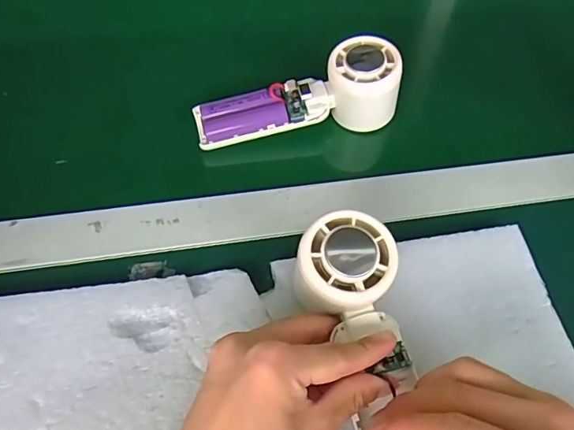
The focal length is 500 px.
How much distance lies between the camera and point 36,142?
58.2 centimetres

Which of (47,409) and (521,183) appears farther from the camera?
(521,183)

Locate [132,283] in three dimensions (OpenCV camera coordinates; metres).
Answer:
(-0.100, 0.045, 0.327)

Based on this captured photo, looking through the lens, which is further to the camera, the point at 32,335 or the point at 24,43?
the point at 24,43

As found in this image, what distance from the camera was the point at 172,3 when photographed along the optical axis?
676mm

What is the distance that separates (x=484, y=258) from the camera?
1.108 ft

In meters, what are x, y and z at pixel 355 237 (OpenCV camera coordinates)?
(0.039, 0.013, 0.286)

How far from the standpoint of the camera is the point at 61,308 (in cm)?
31.8

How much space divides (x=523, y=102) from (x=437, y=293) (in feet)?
1.621

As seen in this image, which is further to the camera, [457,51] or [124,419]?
[457,51]

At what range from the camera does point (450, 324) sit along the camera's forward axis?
315 mm

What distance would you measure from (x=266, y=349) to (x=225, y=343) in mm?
22

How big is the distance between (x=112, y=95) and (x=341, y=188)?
407mm

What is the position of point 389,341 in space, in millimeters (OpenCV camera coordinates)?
(55, 68, 266)

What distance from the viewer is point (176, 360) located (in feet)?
0.998

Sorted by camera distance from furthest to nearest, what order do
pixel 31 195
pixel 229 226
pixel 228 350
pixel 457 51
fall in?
pixel 457 51, pixel 31 195, pixel 229 226, pixel 228 350

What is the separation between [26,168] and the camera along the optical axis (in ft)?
1.857

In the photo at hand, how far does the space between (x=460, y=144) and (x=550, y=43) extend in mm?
192

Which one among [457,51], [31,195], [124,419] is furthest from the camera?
[457,51]

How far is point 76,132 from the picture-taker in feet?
2.027

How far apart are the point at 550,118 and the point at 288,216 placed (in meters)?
0.500

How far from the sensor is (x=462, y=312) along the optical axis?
0.320 meters

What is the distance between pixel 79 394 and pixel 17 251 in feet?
0.383
